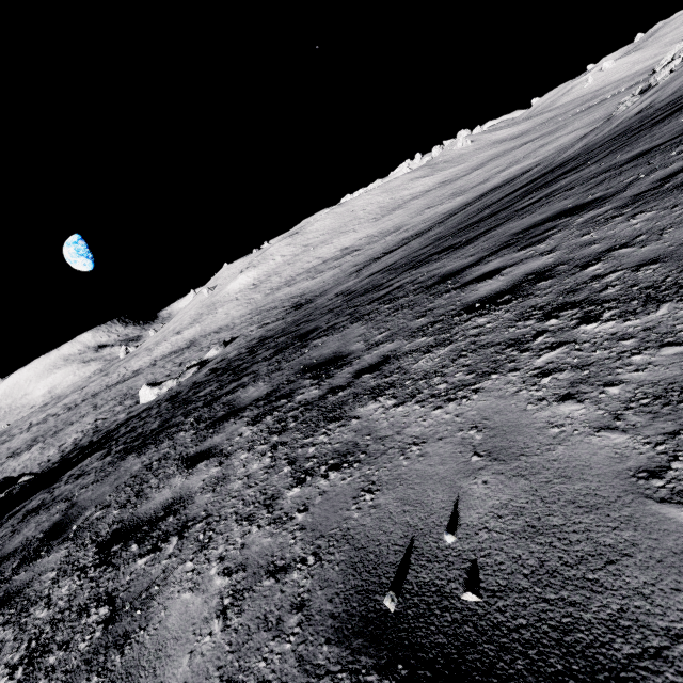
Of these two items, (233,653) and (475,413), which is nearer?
(233,653)

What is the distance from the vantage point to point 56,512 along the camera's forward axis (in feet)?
17.9

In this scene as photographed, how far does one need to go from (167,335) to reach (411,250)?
76.3 meters

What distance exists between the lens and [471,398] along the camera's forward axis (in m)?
2.05

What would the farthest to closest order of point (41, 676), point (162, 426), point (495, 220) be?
point (495, 220)
point (162, 426)
point (41, 676)

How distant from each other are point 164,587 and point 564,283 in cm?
355

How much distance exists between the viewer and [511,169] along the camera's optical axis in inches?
1612

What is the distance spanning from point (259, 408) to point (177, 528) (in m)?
1.96

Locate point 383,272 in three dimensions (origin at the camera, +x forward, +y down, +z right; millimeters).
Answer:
(12961, -2612, 1600)

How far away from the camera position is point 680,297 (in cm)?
183

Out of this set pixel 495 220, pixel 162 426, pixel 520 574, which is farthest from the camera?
pixel 495 220

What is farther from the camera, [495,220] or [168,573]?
[495,220]

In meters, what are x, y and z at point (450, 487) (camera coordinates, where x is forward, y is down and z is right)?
(1.52, 0.65, 0.49)

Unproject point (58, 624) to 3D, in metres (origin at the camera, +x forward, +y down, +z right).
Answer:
(2.30, 1.91, -1.91)

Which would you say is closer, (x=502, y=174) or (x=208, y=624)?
(x=208, y=624)

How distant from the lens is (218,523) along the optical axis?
2363 mm

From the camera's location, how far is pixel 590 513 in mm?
1100

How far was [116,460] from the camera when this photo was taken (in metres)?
6.89

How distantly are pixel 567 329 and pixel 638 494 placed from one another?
1314 mm

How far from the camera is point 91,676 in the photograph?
169cm

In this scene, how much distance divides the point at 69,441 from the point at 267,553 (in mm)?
35762

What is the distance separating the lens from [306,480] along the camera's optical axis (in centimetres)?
223

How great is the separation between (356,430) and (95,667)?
6.05 ft
